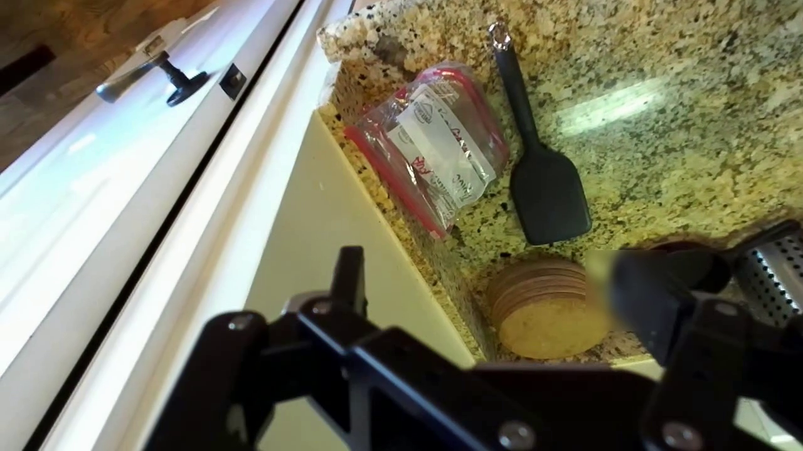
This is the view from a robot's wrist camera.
Of the spatula at (549, 194) and the plastic bag at (439, 143), which sits deeper in the scene? Tell me briefly.

Farther: the spatula

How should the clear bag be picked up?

Pinch it gently, since the thin plastic is soft and could tear or slip.

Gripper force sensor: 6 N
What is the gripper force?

6 N

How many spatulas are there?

There is one spatula.

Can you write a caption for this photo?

A robot gripper hovers over a speckled stone counter with kitchen items on it.

